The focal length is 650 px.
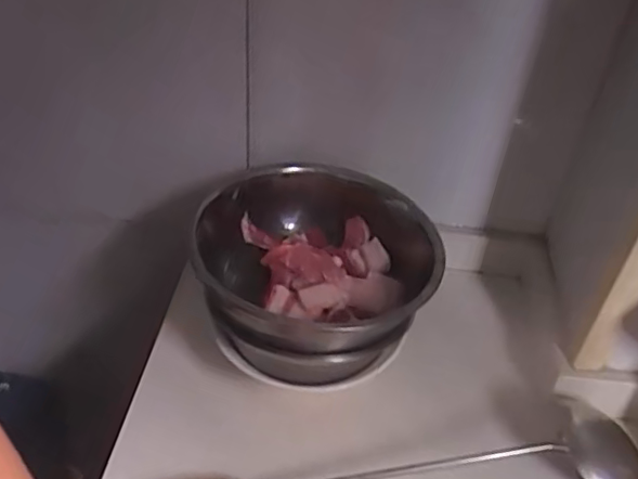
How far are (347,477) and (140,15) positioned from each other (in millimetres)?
486

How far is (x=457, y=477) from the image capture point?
51.9 cm

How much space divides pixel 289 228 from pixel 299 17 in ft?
1.65

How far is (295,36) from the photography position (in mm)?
1079

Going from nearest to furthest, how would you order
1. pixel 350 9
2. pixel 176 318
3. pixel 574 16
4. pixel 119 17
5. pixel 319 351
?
pixel 319 351 → pixel 176 318 → pixel 119 17 → pixel 574 16 → pixel 350 9

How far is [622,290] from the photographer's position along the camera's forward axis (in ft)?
1.80

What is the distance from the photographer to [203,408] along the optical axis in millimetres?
559

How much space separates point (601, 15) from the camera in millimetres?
785

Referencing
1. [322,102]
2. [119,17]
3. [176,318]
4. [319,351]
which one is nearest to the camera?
[319,351]

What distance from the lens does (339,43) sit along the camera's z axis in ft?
3.36

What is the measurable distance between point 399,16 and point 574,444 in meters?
0.57

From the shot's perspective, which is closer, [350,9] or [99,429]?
[99,429]

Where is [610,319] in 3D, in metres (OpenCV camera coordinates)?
(0.253, 0.069, 0.562)

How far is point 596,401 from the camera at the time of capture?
59.9 centimetres

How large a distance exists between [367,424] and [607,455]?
8.02 inches

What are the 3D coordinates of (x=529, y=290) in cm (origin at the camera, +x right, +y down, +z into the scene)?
(24.6, 6.1, 76.0)

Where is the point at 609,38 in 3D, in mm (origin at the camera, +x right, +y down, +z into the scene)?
(355, -245, 805)

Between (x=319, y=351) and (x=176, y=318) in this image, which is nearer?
(x=319, y=351)

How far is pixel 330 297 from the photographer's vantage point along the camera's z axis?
0.59 metres

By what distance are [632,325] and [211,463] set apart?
38.2cm

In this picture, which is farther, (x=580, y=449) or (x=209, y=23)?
(x=209, y=23)

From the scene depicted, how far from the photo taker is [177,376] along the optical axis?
573 mm

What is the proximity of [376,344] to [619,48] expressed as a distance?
0.52 meters
